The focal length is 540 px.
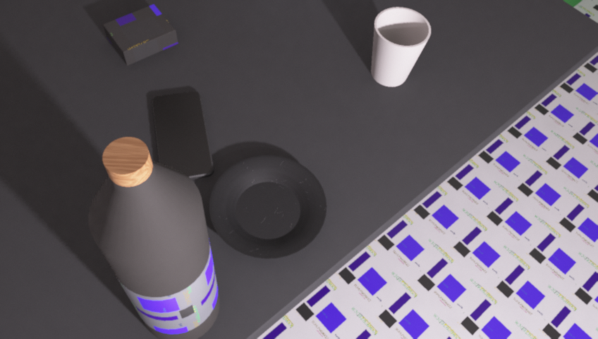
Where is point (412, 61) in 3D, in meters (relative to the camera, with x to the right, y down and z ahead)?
(0.163, -0.154, 0.775)

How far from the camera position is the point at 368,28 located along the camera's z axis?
0.885 metres

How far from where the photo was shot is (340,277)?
1439mm

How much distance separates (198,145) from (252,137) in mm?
75

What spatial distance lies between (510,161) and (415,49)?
106.4 centimetres

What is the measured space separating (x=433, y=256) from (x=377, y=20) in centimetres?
89.1

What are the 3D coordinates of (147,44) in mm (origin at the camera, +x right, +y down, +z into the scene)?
(-225, -185, 801)

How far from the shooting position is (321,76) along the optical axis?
82.3 cm

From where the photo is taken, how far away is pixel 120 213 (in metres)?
0.382

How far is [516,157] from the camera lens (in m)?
1.687

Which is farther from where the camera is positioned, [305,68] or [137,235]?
[305,68]

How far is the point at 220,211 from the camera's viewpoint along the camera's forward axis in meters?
0.674

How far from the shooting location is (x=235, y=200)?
0.694m

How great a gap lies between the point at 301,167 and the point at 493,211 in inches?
40.96

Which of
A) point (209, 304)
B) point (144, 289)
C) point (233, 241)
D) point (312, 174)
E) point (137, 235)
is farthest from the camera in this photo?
point (312, 174)

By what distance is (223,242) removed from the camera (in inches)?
26.29

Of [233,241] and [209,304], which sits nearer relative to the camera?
[209,304]

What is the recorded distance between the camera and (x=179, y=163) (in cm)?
71.5

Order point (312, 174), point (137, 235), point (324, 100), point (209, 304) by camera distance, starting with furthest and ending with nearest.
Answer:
point (324, 100), point (312, 174), point (209, 304), point (137, 235)

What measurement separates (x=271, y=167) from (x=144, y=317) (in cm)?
25.9

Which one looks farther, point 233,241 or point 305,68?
point 305,68

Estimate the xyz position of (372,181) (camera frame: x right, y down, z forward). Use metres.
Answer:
(0.099, 0.017, 0.729)

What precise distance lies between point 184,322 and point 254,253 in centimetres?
13.1
